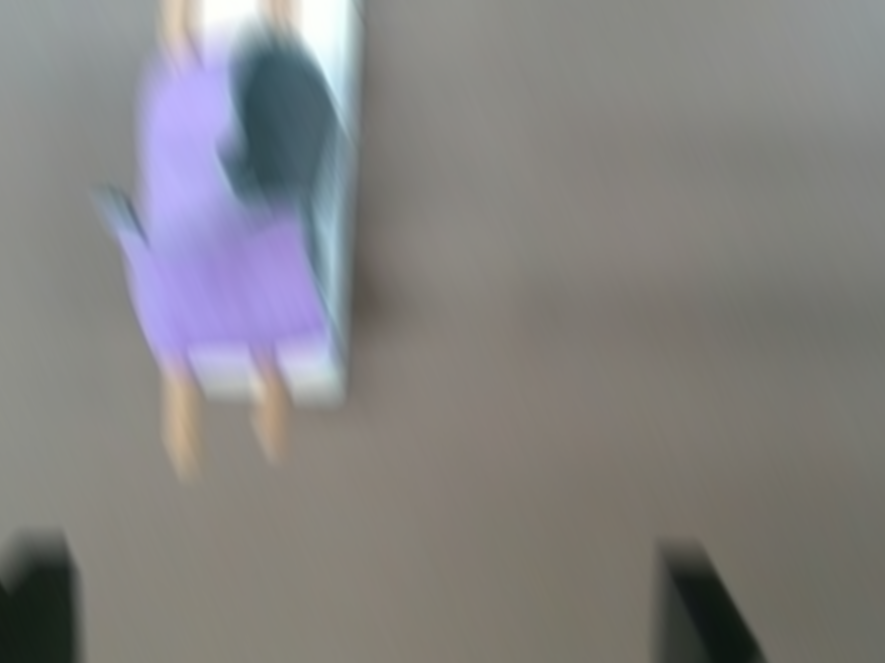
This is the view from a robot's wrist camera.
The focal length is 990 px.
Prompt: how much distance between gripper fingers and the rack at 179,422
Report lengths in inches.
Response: 13.9

